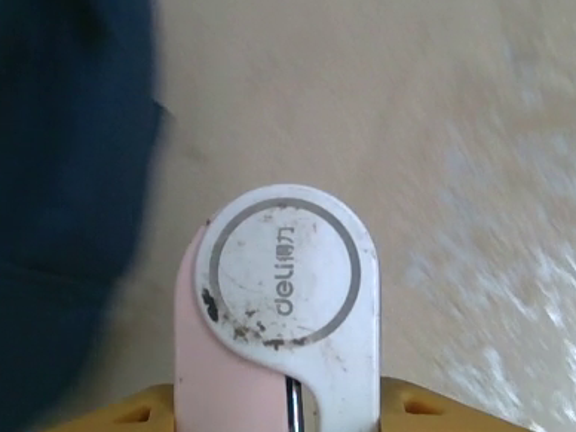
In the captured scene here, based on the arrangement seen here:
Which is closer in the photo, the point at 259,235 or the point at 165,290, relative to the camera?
the point at 259,235

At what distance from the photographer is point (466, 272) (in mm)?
179

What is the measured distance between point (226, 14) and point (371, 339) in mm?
175

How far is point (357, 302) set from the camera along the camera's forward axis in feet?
0.255

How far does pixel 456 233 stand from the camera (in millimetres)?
184

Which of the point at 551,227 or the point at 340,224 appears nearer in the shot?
the point at 340,224

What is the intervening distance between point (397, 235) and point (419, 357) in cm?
3.8

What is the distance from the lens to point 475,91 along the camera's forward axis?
20.2 centimetres

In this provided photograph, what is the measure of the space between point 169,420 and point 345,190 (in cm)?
12.3

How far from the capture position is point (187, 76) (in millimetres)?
211

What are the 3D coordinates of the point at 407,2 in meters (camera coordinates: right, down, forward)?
(0.045, -0.080, 0.218)

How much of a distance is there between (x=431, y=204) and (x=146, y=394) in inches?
4.94

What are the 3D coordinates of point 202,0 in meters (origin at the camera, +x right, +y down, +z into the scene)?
(-0.033, -0.084, 0.224)

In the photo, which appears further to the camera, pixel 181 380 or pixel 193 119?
pixel 193 119

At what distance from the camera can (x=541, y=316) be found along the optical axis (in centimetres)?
17.3

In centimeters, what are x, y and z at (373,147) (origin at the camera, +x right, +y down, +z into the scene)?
(2.9, -2.3, 19.7)

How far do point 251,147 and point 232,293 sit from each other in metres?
0.126

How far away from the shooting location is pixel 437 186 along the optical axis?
19.0cm

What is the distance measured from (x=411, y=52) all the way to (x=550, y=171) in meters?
0.063

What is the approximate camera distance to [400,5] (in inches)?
8.57

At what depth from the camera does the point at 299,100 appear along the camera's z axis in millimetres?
205
